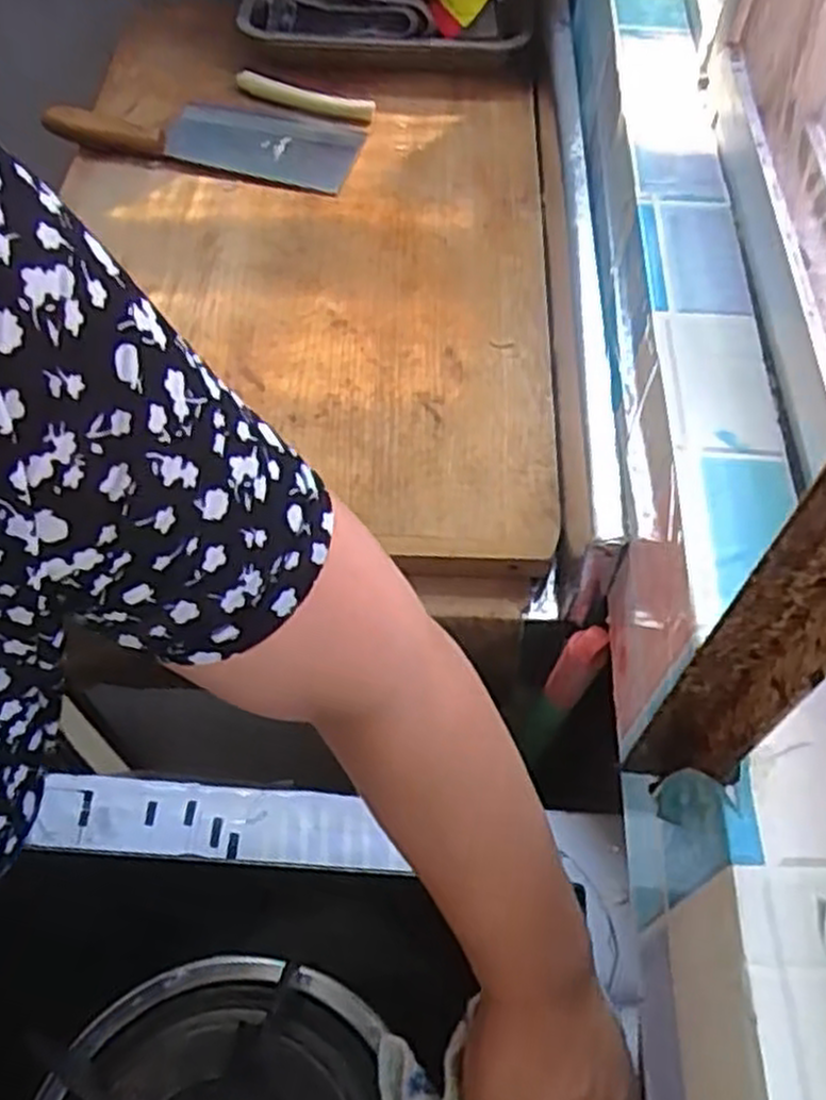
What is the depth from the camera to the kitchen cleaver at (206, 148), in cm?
84.1
